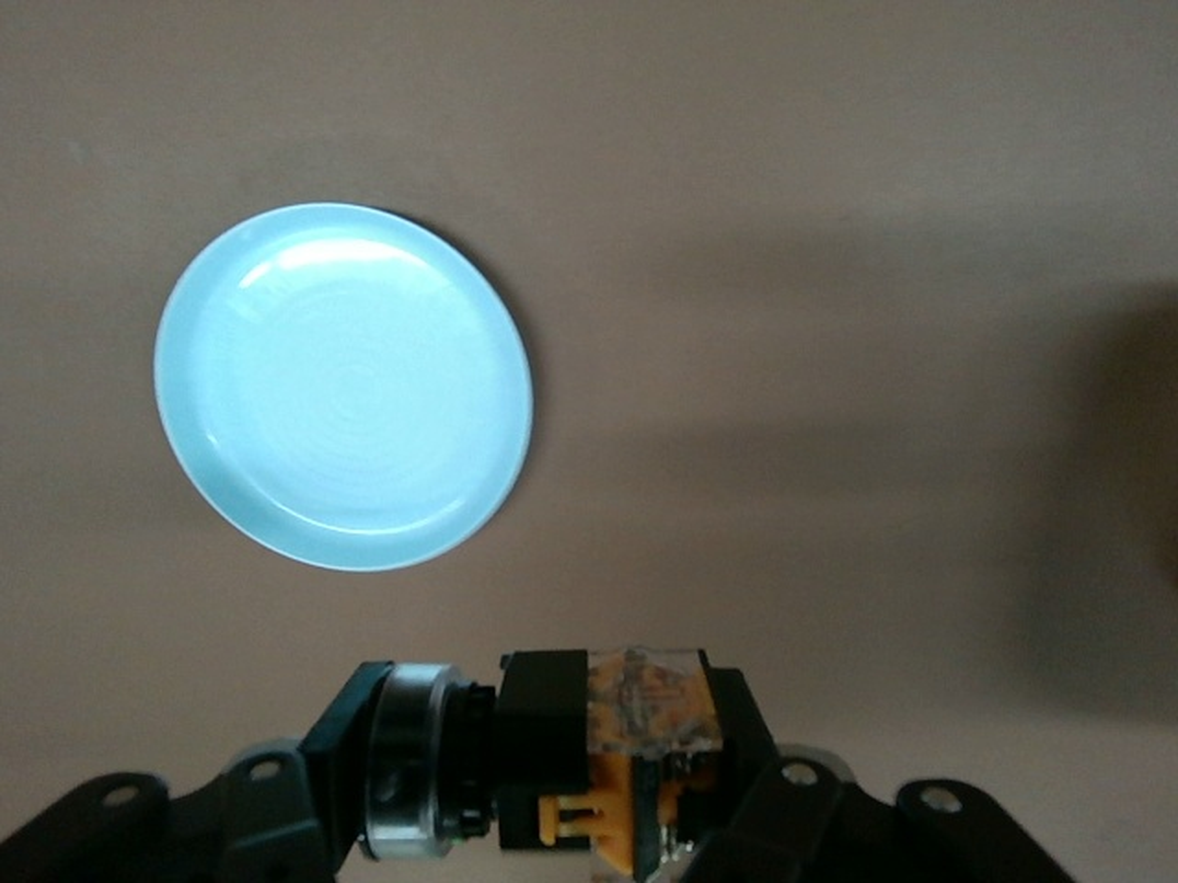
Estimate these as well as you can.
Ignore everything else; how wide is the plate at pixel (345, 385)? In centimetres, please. About 18.7 cm.
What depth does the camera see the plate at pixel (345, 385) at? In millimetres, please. About 360 mm.
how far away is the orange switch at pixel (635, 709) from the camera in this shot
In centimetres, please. About 12.9 cm.
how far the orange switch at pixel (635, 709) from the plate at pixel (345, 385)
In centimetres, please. About 27.8 cm.
